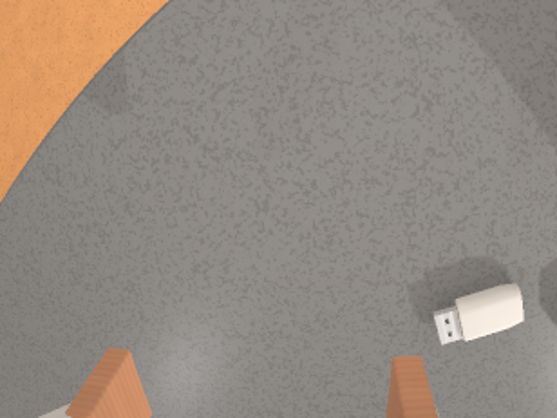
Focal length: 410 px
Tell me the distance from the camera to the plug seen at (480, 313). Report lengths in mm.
129 mm

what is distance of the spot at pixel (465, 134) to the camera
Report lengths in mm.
119 mm

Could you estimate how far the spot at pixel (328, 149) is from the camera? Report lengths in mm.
128 mm

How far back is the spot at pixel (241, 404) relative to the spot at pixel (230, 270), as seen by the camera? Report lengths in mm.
24 mm

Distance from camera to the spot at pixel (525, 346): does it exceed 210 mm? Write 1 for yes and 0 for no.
0

